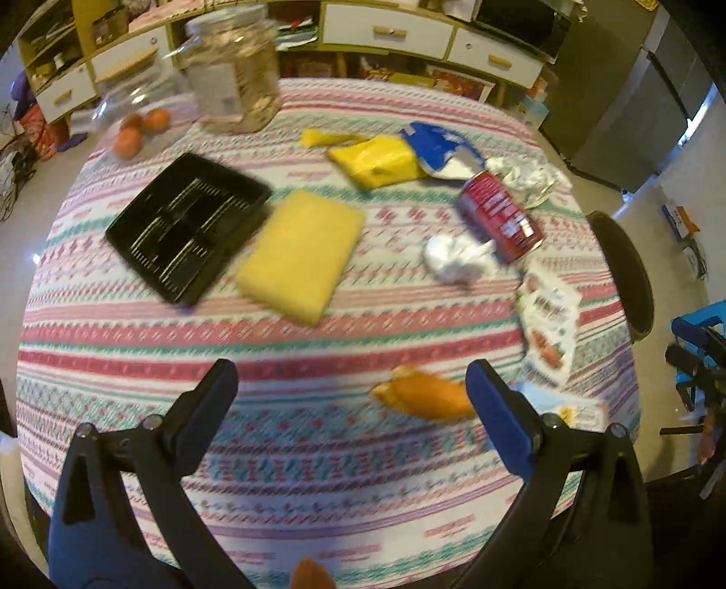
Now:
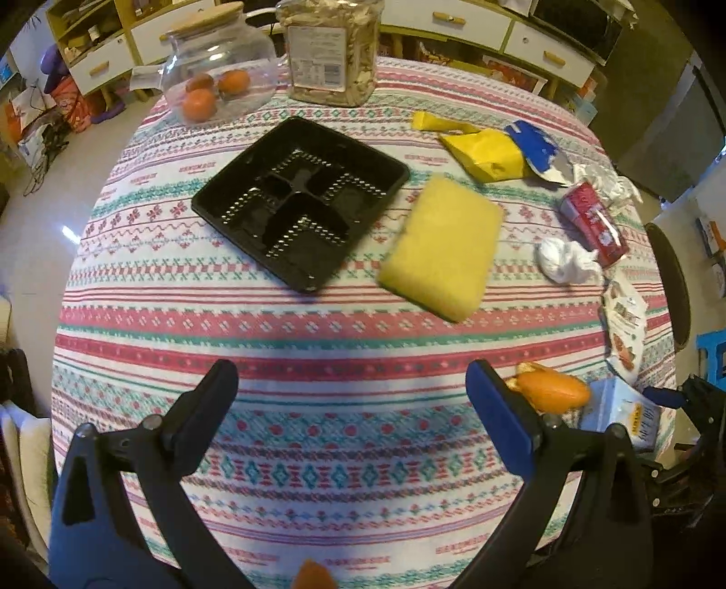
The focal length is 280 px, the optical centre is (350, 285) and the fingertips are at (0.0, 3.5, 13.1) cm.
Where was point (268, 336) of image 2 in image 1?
[157, 344]
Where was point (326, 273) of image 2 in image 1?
[201, 288]
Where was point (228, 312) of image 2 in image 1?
[132, 325]
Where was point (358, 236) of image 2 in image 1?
[230, 253]
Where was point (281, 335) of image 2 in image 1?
[165, 344]
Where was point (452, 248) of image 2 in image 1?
[298, 257]
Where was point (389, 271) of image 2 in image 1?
[242, 282]
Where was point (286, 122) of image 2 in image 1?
[181, 158]
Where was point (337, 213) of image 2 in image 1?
[213, 234]
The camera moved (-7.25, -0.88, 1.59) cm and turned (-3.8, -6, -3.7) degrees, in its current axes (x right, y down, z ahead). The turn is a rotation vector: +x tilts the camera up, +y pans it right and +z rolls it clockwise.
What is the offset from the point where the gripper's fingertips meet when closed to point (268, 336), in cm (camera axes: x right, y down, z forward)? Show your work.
Same point in image 1: (157, 344)
Lens distortion: too large to triangulate
Estimated depth ≈ 16.4 cm
Right of the camera ≈ -5.0 cm
Down from the camera ≈ 3.1 cm
Offset = (right, down, depth) − fingertips = (-5.0, 3.1, 16.4) − (0.0, 3.5, 13.1) = (-5.0, -0.4, 3.3) cm
Between the fingers? no
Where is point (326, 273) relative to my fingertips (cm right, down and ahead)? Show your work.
Same point in image 1: (201, 288)
Lens distortion: too large to triangulate
Estimated depth ≈ 15.6 cm
Right of the camera = (x − centre x) × depth / focal length = (326 − 350) × 15.6 / 280 = -1.3 cm
Down from the camera = (y − centre y) × depth / focal length = (273 − 285) × 15.6 / 280 = -0.7 cm
Offset = (right, down, depth) − fingertips = (-1.3, -0.7, 15.6) − (0.0, 3.5, 13.1) = (-1.3, -4.2, 2.5) cm
Between the fingers? no
